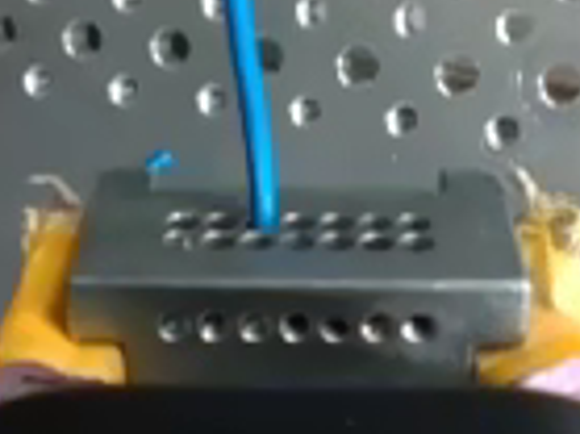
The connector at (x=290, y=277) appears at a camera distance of 11.5 cm.
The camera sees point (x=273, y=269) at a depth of 11.6 cm.
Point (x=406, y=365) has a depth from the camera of 11.7 cm.
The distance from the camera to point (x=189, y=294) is 11.5 cm.
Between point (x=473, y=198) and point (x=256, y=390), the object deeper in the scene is point (x=473, y=198).
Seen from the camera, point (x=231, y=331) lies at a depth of 11.6 cm.
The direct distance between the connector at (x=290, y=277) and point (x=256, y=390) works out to 2.7 cm.
